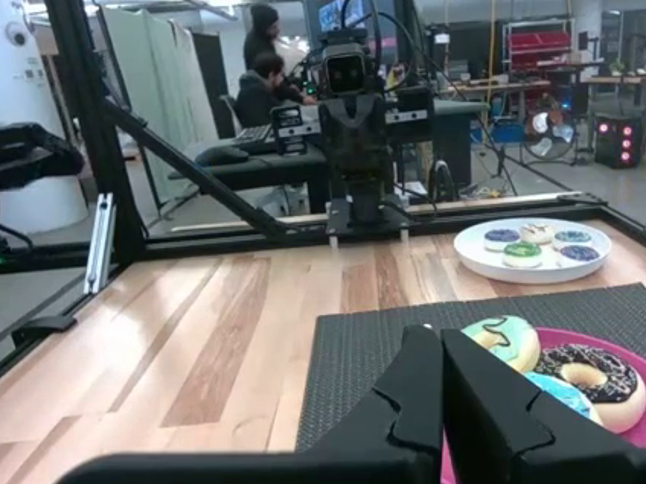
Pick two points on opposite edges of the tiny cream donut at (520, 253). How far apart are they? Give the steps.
Real size ≈ 4.5 cm
Edges: (503, 254), (541, 254)
Size in the image = 541 - 503 = 38 px
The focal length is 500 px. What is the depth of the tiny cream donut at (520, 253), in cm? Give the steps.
Depth = focal length * real size / size in the image = 500 * 4.5 / 38 = 59.2 cm
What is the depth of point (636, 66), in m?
3.656
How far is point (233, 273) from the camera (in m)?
0.675
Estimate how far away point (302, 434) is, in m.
0.358
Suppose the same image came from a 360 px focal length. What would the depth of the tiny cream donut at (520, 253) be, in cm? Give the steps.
Depth = focal length * real size / size in the image = 360 * 4.5 / 38 = 42.6 cm
